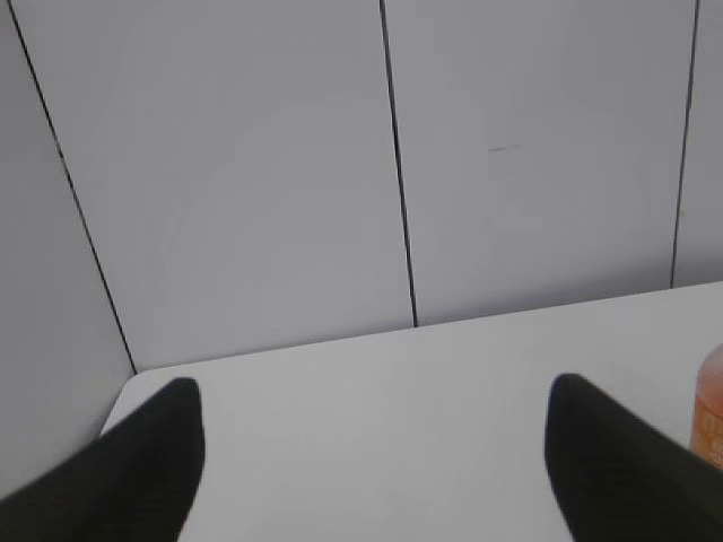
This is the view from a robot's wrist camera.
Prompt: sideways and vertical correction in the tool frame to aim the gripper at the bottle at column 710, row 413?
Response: Right: 20.5 centimetres, down: 13.5 centimetres

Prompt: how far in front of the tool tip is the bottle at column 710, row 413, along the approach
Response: 18.1 centimetres

